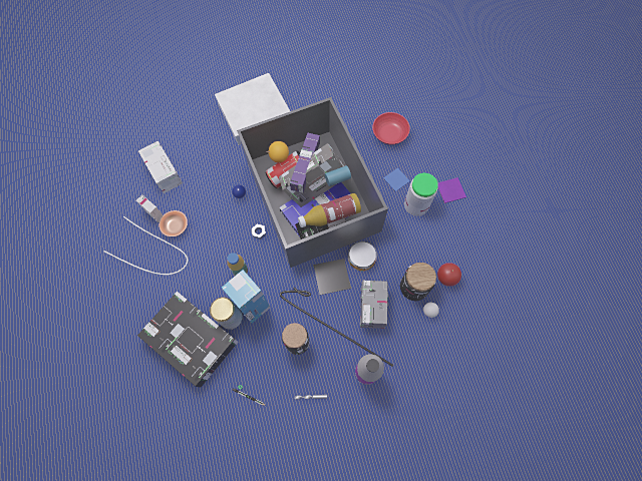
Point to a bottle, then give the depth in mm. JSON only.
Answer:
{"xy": [369, 369], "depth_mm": 1096}

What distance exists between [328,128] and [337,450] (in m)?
0.97

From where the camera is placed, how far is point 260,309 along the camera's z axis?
128.5 cm

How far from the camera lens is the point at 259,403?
4.111 ft

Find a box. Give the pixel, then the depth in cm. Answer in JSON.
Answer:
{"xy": [304, 162], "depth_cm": 135.0}

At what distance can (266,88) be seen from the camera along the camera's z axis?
1557 millimetres

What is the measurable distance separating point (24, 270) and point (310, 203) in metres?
0.88

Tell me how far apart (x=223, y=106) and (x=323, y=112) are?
345 millimetres

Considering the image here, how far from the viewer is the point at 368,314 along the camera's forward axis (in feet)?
4.15

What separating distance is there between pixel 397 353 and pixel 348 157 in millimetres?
602

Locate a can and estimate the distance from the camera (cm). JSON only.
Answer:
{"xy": [362, 256], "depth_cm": 136.5}

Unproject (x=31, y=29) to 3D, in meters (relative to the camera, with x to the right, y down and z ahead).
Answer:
(-1.078, -0.786, 1.735)

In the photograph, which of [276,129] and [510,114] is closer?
[276,129]

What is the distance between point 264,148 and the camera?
1492 mm

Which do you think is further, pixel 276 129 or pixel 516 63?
pixel 516 63

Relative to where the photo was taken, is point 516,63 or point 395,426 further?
point 516,63

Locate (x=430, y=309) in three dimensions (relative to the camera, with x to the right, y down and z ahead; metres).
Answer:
(0.306, 0.192, 1.299)

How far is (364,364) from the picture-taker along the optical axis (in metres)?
1.13

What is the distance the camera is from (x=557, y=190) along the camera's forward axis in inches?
57.77

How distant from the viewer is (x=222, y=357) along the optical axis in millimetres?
1271
